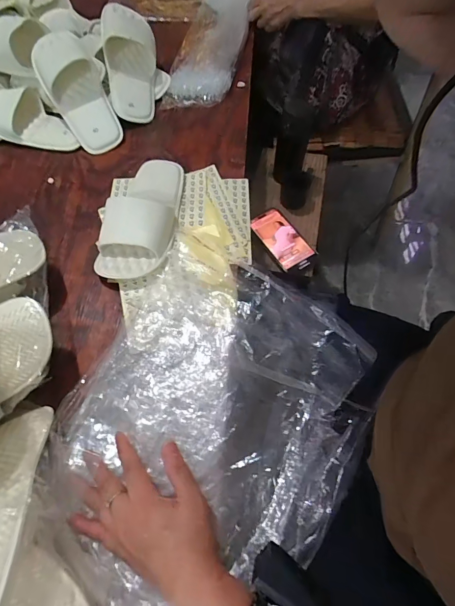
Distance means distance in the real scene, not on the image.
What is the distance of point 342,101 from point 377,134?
13.0 centimetres

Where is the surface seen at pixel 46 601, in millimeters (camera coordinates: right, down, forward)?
(-148, 244, 296)

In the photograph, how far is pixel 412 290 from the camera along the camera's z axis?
125.6 cm

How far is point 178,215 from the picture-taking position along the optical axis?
55.4cm

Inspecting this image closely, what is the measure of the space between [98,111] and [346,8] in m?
0.571

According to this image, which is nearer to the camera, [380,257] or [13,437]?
[13,437]

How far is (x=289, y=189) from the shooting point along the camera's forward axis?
2.537 ft

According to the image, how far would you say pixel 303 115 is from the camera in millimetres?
945

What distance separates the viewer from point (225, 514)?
37.0 cm

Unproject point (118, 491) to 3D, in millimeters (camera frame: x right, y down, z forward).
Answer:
(-108, 186, 357)

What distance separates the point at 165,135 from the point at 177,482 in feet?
1.848

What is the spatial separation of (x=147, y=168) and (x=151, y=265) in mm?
197

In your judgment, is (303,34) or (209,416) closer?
(209,416)

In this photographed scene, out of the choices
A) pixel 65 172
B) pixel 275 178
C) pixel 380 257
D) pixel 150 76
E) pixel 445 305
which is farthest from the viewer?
pixel 380 257

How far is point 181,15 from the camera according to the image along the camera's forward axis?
898mm

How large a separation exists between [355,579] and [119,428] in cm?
38.4

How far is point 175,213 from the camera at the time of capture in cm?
55.3

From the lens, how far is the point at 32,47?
63.7 cm

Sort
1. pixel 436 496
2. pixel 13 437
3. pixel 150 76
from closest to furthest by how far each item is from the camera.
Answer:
pixel 436 496, pixel 13 437, pixel 150 76

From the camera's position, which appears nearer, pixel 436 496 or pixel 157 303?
pixel 436 496

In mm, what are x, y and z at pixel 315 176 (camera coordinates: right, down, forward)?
(204, -292, 829)

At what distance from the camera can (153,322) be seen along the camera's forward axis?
0.463 m

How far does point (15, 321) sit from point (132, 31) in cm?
63.3
